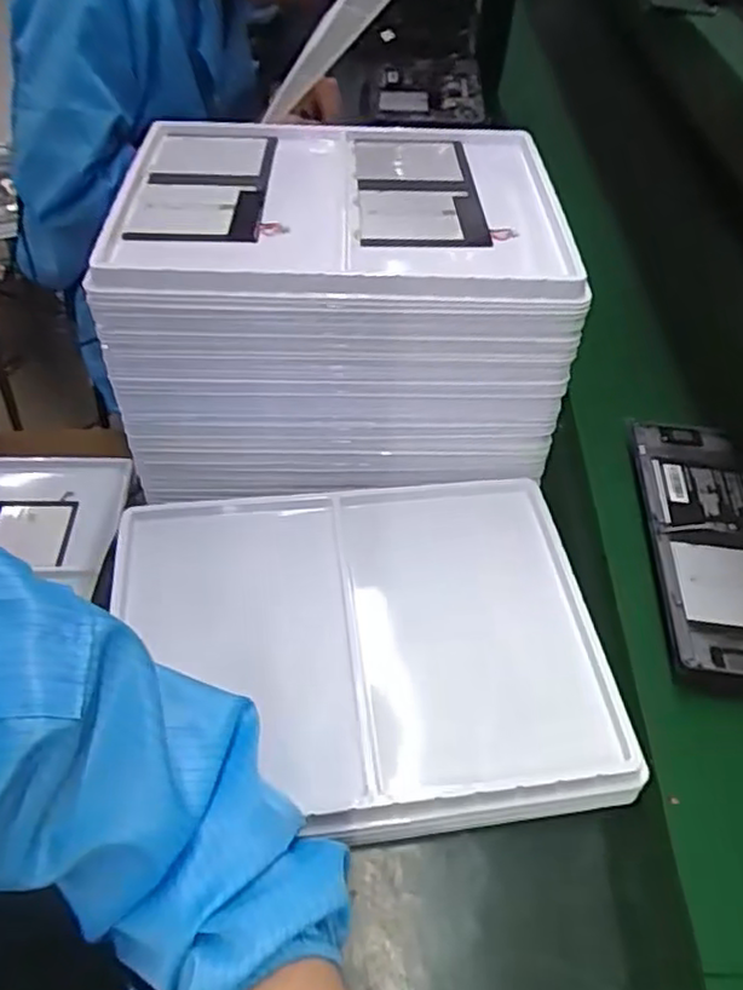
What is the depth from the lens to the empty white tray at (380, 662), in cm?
49.7
